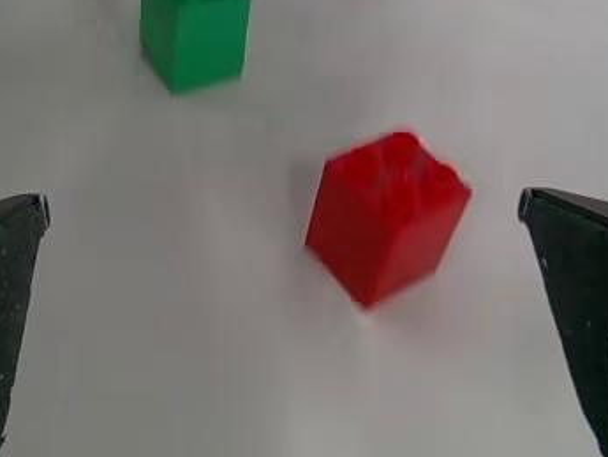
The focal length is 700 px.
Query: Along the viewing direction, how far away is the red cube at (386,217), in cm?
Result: 19.2 cm
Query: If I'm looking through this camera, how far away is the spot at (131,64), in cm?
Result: 27.8 cm
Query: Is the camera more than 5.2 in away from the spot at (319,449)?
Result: yes
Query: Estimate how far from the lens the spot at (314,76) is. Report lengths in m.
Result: 0.290 m
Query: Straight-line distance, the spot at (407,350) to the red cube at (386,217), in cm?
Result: 4.4 cm
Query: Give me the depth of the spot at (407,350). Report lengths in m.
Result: 0.211 m
